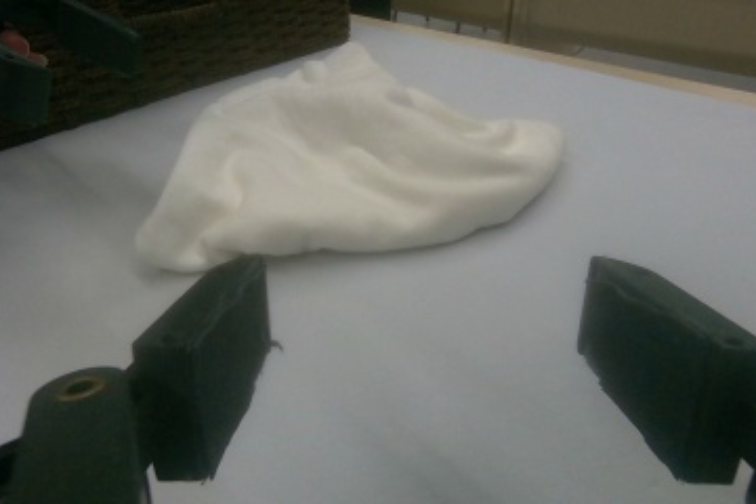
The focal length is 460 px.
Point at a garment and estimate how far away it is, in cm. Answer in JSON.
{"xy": [360, 158], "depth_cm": 24.1}
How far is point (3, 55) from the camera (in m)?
0.161
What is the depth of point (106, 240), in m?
0.236
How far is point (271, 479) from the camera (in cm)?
13.5
